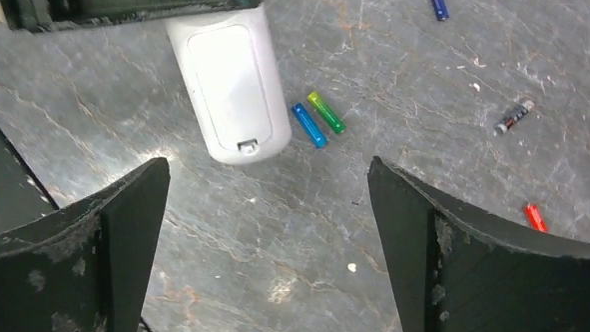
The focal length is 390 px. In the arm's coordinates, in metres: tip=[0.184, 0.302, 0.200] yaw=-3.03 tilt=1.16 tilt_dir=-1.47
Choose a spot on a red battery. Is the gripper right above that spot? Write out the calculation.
Red battery: pixel (532, 213)
Spot straight below the gripper: (259, 202)
Error right in the picture ~ 0.234 m
Error up in the picture ~ -0.011 m
Picture right, in the arm's axes = (cos(yaw), sin(yaw)) = (cos(-3.03), sin(-3.03)) = (-0.994, -0.111)
Picture up, in the arm's axes = (-sin(yaw), cos(yaw)) = (0.111, -0.994)
Move = error right * picture right + error up * picture up = 0.234 * (-0.994, -0.111) + (-0.011) * (0.111, -0.994) = (-0.234, -0.015) m
Goal = tip + move = (0.184, 0.302) + (-0.234, -0.015) = (-0.050, 0.287) m
Length of the move = sqrt((-0.234)**2 + (-0.015)**2) = 0.234 m
Lined up (within 0.02 m)? 0.234 >= 0.02, so no
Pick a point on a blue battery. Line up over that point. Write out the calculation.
Blue battery: pixel (299, 112)
Spot straight below the gripper: (259, 202)
Error right in the picture ~ 0.035 m
Error up in the picture ~ 0.076 m
Picture right, in the arm's axes = (cos(yaw), sin(yaw)) = (cos(-3.03), sin(-3.03)) = (-0.994, -0.111)
Picture up, in the arm's axes = (-sin(yaw), cos(yaw)) = (0.111, -0.994)
Move = error right * picture right + error up * picture up = 0.035 * (-0.994, -0.111) + 0.076 * (0.111, -0.994) = (-0.026, -0.079) m
Goal = tip + move = (0.184, 0.302) + (-0.026, -0.079) = (0.158, 0.223) m
Length of the move = sqrt((-0.026)**2 + (-0.079)**2) = 0.083 m
Lined up before moving (within 0.02 m)? 0.083 >= 0.02, so no
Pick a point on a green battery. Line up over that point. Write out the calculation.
Green battery: pixel (324, 110)
Spot straight below the gripper: (259, 202)
Error right in the picture ~ 0.057 m
Error up in the picture ~ 0.078 m
Picture right, in the arm's axes = (cos(yaw), sin(yaw)) = (cos(-3.03), sin(-3.03)) = (-0.994, -0.111)
Picture up, in the arm's axes = (-sin(yaw), cos(yaw)) = (0.111, -0.994)
Move = error right * picture right + error up * picture up = 0.057 * (-0.994, -0.111) + 0.078 * (0.111, -0.994) = (-0.048, -0.084) m
Goal = tip + move = (0.184, 0.302) + (-0.048, -0.084) = (0.136, 0.218) m
Length of the move = sqrt((-0.048)**2 + (-0.084)**2) = 0.097 m
Lined up before moving (within 0.02 m)? 0.097 >= 0.02, so no
